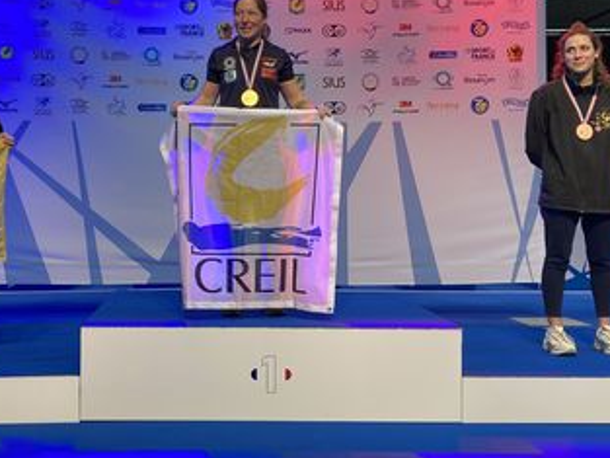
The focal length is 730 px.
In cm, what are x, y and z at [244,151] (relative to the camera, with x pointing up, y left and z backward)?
(35, 27, -326)

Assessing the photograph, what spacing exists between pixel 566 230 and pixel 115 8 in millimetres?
3740

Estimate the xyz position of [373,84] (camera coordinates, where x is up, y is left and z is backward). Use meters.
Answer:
(1.16, -0.54, -5.93)

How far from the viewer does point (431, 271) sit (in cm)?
613

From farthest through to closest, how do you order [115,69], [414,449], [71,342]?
[115,69] → [71,342] → [414,449]

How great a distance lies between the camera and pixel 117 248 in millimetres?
5641

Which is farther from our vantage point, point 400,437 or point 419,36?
point 419,36

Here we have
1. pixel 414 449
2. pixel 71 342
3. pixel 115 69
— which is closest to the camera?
pixel 414 449

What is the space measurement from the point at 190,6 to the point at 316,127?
2.82 meters

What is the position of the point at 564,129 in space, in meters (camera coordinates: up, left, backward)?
(0.46, -1.17, -3.50)

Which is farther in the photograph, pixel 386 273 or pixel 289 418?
pixel 386 273

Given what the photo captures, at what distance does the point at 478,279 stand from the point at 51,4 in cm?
403

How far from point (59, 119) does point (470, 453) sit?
3.97 meters

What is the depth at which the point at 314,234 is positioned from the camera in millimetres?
3354

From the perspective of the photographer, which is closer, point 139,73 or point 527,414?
point 527,414

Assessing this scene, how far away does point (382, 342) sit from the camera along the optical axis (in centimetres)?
321

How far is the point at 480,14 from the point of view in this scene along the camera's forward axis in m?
6.00

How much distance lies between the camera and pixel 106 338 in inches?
120

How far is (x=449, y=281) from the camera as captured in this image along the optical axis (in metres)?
6.16

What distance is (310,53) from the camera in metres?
5.83

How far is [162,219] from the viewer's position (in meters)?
5.69

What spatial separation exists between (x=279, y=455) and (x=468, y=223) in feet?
12.1

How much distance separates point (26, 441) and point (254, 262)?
3.96ft
